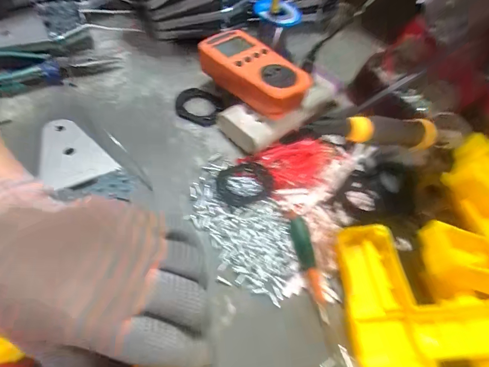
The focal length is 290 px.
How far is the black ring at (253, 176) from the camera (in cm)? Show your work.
Endpoints: (215, 184), (273, 184)
Actual span ≈ 5.8 cm
Span in the image = 273 - 215 = 58 px
Distance = focal length * actual span / span in the image = 290 * 5.8 / 58 = 29.0 cm
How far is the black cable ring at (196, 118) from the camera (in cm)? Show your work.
Endpoints: (176, 97), (217, 114)
Actual span ≈ 5.4 cm
Span in the image = sqrt((217 - 176)^2 + (114 - 97)^2) = 44 px
Distance = focal length * actual span / span in the image = 290 * 5.4 / 44 = 35.6 cm
